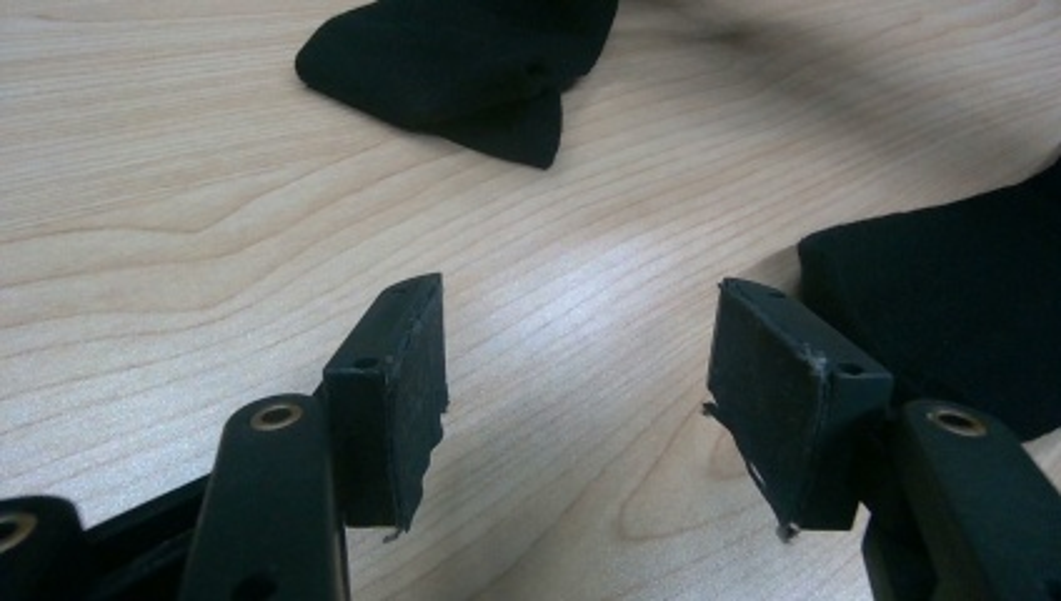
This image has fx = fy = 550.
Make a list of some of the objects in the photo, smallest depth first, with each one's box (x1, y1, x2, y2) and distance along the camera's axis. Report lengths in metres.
- black cloth: [295, 0, 618, 168]; 0.163 m
- black cloth: [798, 160, 1061, 438]; 0.171 m

